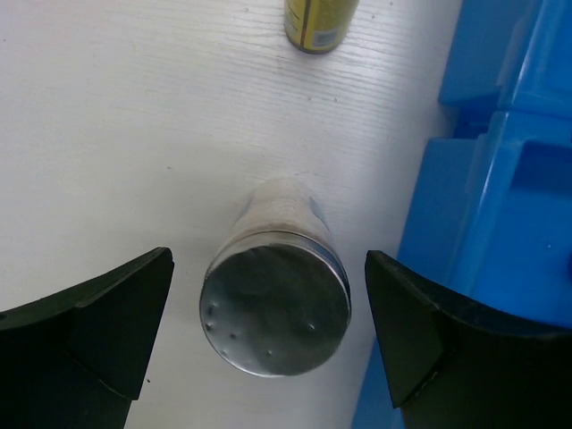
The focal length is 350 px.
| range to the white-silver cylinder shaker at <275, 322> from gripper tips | 30 mm |
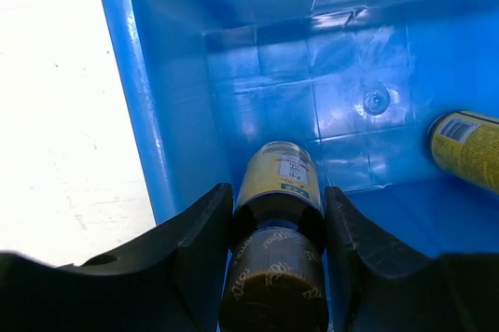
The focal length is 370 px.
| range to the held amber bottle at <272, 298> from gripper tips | 56 mm |
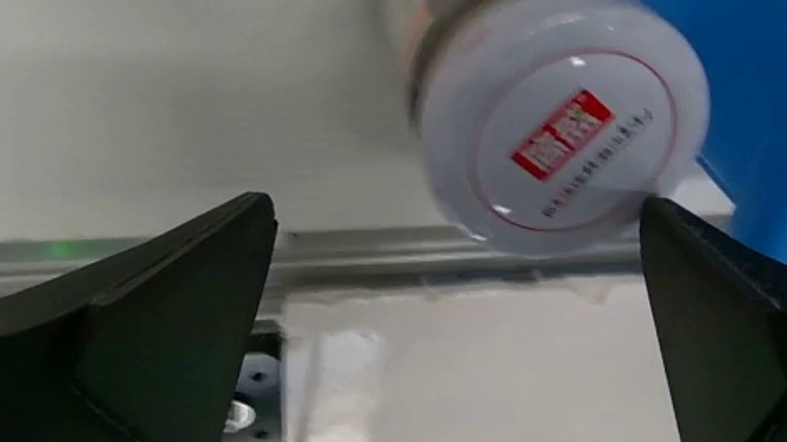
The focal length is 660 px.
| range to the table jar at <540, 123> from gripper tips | 33 mm |
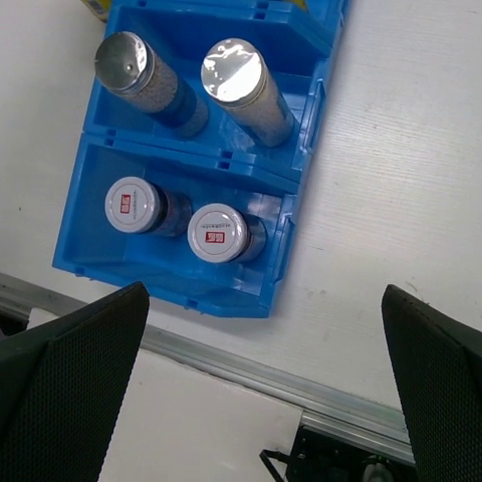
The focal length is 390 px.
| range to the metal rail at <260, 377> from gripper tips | 371 mm |
